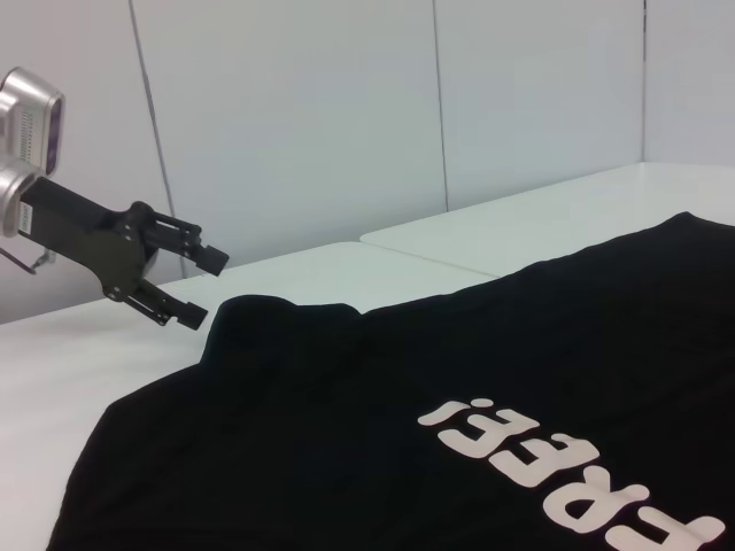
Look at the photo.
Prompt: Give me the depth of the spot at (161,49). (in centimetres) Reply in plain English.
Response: The camera is 78.5 cm from the spot at (161,49).

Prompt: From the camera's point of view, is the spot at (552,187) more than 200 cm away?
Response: No

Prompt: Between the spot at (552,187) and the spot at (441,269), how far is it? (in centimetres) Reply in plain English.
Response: Estimated: 43.3 cm.

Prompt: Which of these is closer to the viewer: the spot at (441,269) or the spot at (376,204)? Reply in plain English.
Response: Going with the spot at (441,269).

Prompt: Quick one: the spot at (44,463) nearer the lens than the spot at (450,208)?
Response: Yes

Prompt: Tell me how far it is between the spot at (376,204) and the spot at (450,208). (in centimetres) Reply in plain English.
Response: Looks like 12.7 cm.

